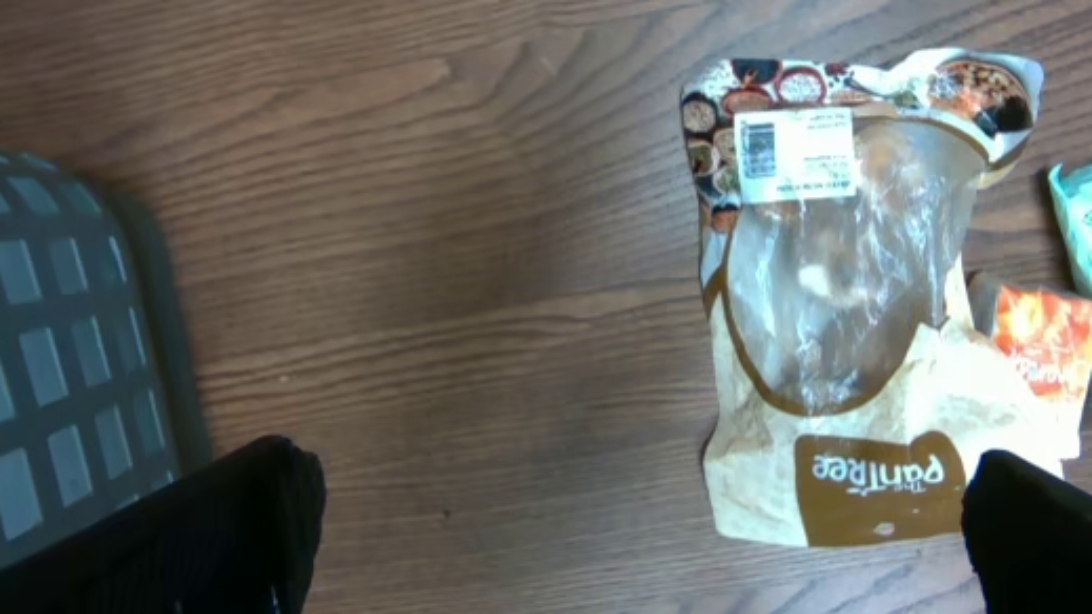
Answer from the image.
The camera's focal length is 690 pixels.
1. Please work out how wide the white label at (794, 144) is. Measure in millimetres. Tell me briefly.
47mm or so.
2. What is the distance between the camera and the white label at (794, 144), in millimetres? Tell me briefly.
Close to 286mm.
